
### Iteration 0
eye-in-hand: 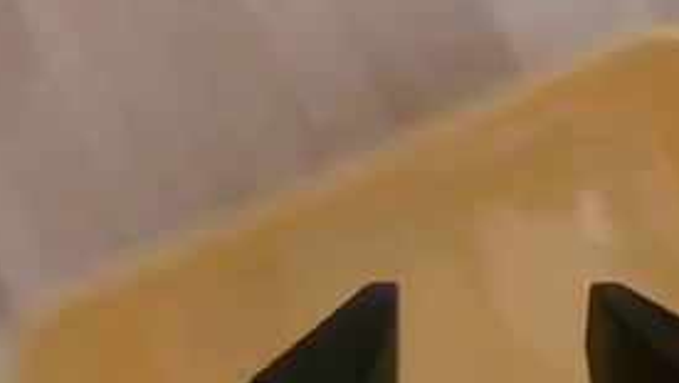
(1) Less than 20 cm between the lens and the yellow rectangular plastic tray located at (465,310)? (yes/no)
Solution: No.

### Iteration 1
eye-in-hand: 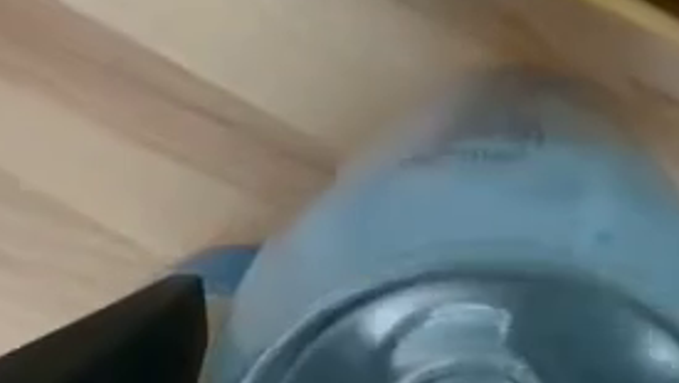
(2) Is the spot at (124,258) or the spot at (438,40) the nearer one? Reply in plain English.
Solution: In this photo, of the spot at (124,258) and the spot at (438,40), the one closer to the camera is the spot at (438,40).

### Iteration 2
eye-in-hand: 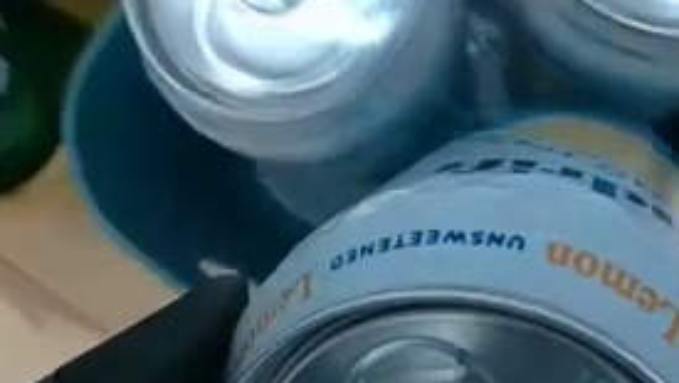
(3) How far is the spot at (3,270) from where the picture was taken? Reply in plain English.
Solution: Relative to the camera, the spot at (3,270) sits at a depth of 28.5 cm.
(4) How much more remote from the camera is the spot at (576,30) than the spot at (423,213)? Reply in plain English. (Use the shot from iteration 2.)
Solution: The camera's distance to the spot at (576,30) is greater than its distance to the spot at (423,213) by 6.0 cm.

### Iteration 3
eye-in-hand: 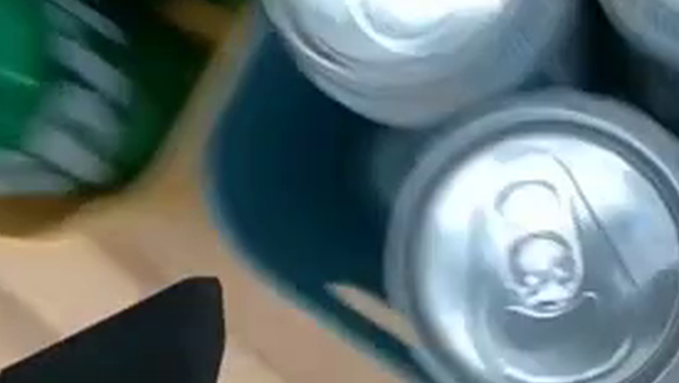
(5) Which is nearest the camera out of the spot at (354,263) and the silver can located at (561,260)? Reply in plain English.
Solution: In this photo, of the spot at (354,263) and the silver can located at (561,260), the one closer to the camera is the silver can located at (561,260).
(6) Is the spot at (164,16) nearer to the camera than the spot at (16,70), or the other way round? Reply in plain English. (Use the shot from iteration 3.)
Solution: Between the spot at (16,70) and the spot at (164,16), the one closer to the camera is the spot at (16,70).
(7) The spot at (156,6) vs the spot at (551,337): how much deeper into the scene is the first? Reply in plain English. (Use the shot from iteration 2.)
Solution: The range offset of the spot at (156,6) beyond the spot at (551,337) is 6.8 cm.
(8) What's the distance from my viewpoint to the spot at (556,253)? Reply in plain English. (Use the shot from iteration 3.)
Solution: The camera is separated from the spot at (556,253) by 13.7 cm.
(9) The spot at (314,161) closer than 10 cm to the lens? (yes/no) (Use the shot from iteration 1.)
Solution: No.
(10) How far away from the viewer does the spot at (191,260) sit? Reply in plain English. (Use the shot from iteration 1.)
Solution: In camera coordinates, the spot at (191,260) has a depth of 20.0 cm.
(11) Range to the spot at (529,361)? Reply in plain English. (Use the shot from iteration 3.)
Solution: The spot at (529,361) lies at roughly 13.7 cm from the camera.
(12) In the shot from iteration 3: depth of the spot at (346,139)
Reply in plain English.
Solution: Along the camera's viewing axis, the spot at (346,139) is 25.8 cm out.
